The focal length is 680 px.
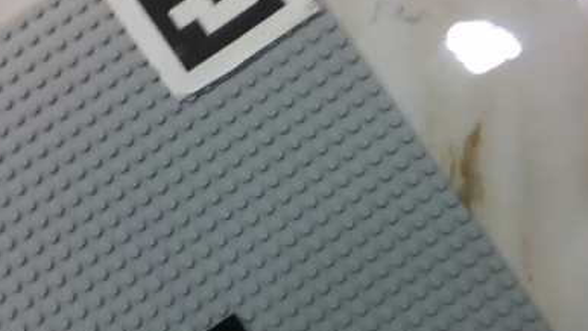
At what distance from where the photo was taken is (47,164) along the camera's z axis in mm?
278

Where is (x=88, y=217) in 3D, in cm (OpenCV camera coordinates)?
(-8.4, 2.1, 27.8)

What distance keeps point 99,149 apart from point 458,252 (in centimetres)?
15.3

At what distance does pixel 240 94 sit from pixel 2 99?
9.7 centimetres

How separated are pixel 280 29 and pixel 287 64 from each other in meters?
0.014

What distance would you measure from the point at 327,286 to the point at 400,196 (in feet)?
0.156

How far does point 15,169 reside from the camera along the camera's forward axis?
27.9cm

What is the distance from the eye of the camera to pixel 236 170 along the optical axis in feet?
0.926

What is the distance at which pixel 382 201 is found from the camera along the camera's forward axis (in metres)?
0.282

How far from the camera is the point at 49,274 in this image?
278 millimetres

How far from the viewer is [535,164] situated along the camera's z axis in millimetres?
286

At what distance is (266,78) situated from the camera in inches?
11.17

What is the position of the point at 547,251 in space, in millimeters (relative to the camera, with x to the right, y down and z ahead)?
(104, 35, 285)

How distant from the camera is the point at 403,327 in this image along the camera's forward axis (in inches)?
11.02

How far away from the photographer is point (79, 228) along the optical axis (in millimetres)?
279

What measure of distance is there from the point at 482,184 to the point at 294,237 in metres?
0.081

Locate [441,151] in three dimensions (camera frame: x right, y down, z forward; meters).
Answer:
(0.061, -0.006, 0.285)

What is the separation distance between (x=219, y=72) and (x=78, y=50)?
0.059m
